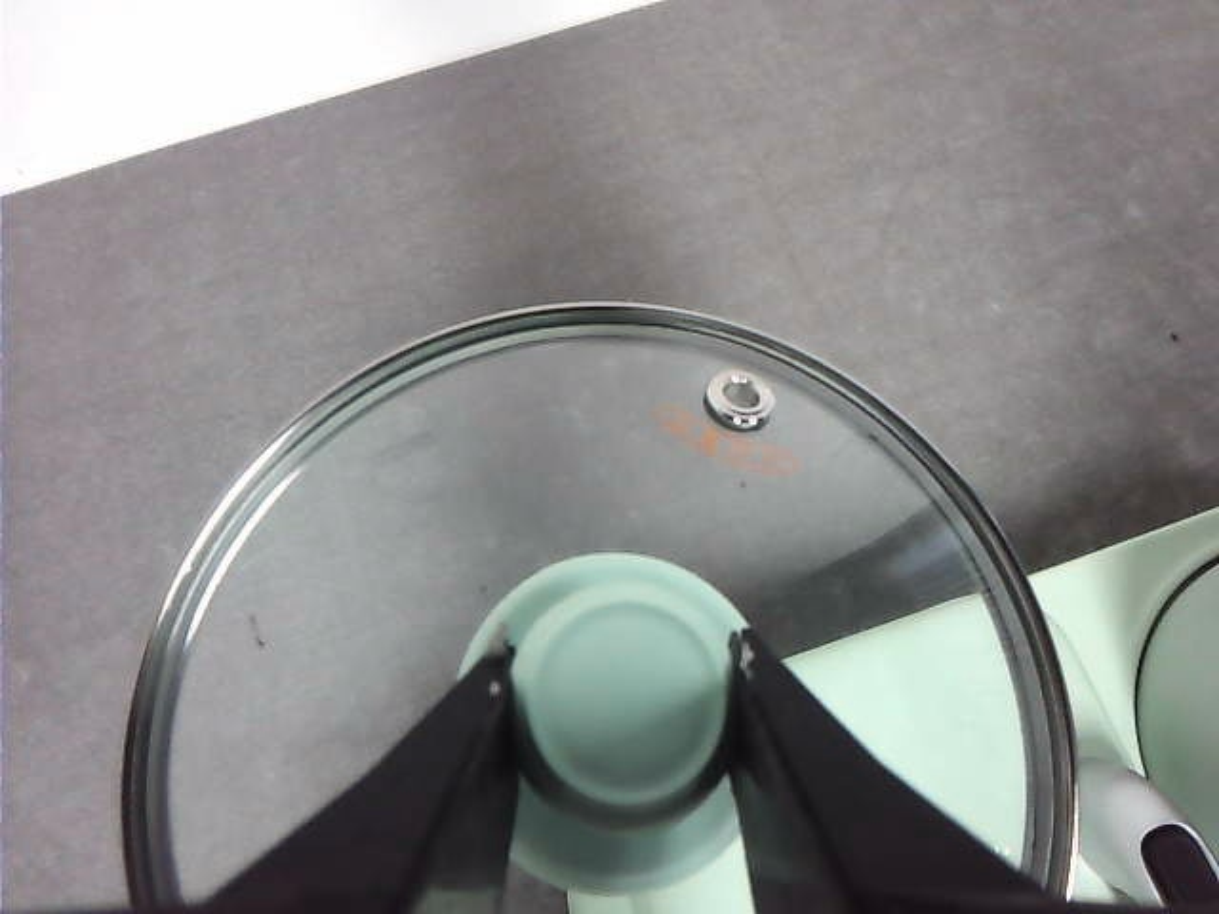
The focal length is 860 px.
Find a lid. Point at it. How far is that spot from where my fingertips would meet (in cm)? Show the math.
Where the fingertips would meet: at (630, 665), depth ≈ 12.3 cm
Lid: at (442, 461), depth ≈ 16.5 cm
Forward = object depth - fingertip depth = 16.5 - 12.3 = 4.2 cm
Right of the fingertips ≈ -3.6 cm
Down from the fingertips ≈ -2.9 cm
Straight-line distance = √(forward² + right² + down²) = √(4.2² + (-3.6)² + (-2.9)²) = 6.2 cm
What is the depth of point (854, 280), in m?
0.44
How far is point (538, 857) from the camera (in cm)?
10.4
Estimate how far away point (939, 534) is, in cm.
15.8
